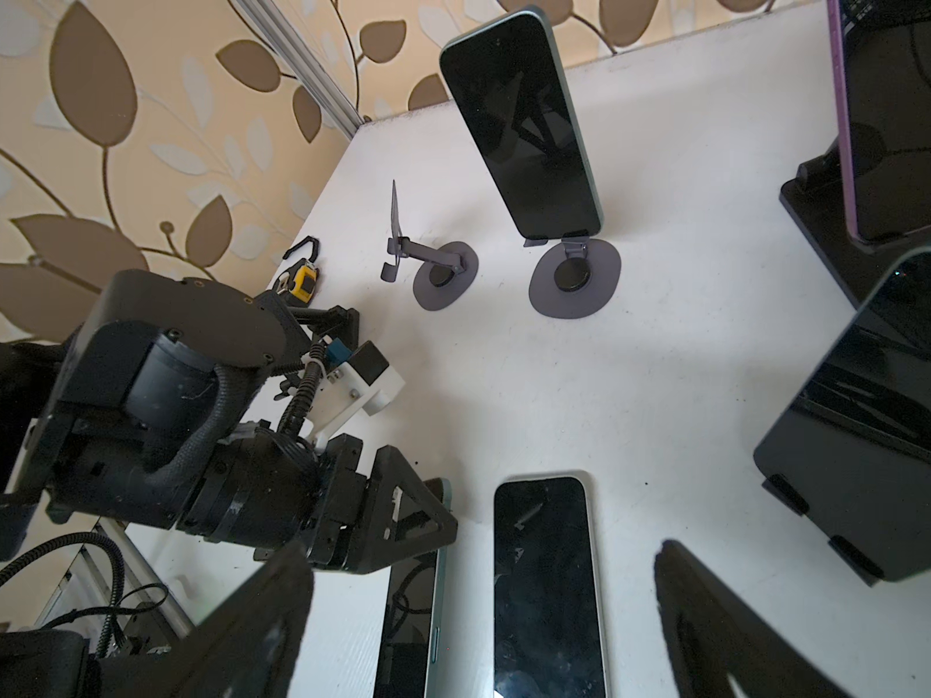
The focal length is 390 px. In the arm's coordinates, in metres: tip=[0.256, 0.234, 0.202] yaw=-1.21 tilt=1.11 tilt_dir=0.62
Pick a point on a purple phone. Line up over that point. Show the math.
Purple phone: pixel (928, 59)
Going straight down, the gripper lands at: (622, 590)
Offset right in the image ≈ 0.194 m
Offset up in the image ≈ 0.186 m
Image right, in the arm's axes = (cos(yaw), sin(yaw)) = (cos(-1.21), sin(-1.21)) = (0.353, -0.936)
Image up, in the arm's axes = (-sin(yaw), cos(yaw)) = (0.936, 0.353)
Move = offset right × image right + offset up × image up = 0.194 × (0.353, -0.936) + 0.186 × (0.936, 0.353) = (0.243, -0.116) m
Goal = tip + move = (0.256, 0.234) + (0.243, -0.116) = (0.499, 0.118) m
Distance to move = √(0.243² + (-0.116)²) = 0.269 m
Already lined up (within 0.02 m)? 0.269 ≥ 0.02, so no
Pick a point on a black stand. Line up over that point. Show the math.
Black stand: pixel (812, 192)
Going straight down, the gripper lands at: (622, 590)
Offset right in the image ≈ 0.183 m
Offset up in the image ≈ 0.227 m
Image right, in the arm's axes = (cos(yaw), sin(yaw)) = (cos(-1.21), sin(-1.21)) = (0.353, -0.936)
Image up, in the arm's axes = (-sin(yaw), cos(yaw)) = (0.936, 0.353)
Move = offset right × image right + offset up × image up = 0.183 × (0.353, -0.936) + 0.227 × (0.936, 0.353) = (0.277, -0.091) m
Goal = tip + move = (0.256, 0.234) + (0.277, -0.091) = (0.533, 0.143) m
Distance to move = √(0.277² + (-0.091)²) = 0.292 m
Already lined up (within 0.02 m)? 0.292 ≥ 0.02, so no
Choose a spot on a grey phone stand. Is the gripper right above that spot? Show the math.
Grey phone stand: pixel (443, 277)
Going straight down, the gripper lands at: (622, 590)
Offset right in the image ≈ -0.134 m
Offset up in the image ≈ 0.280 m
Image right, in the arm's axes = (cos(yaw), sin(yaw)) = (cos(-1.21), sin(-1.21)) = (0.353, -0.936)
Image up, in the arm's axes = (-sin(yaw), cos(yaw)) = (0.936, 0.353)
Move = offset right × image right + offset up × image up = -0.134 × (0.353, -0.936) + 0.280 × (0.936, 0.353) = (0.215, 0.224) m
Goal = tip + move = (0.256, 0.234) + (0.215, 0.224) = (0.471, 0.458) m
Distance to move = √(0.215² + 0.224²) = 0.310 m
Lined up (within 0.02 m)? 0.310 ≥ 0.02, so no
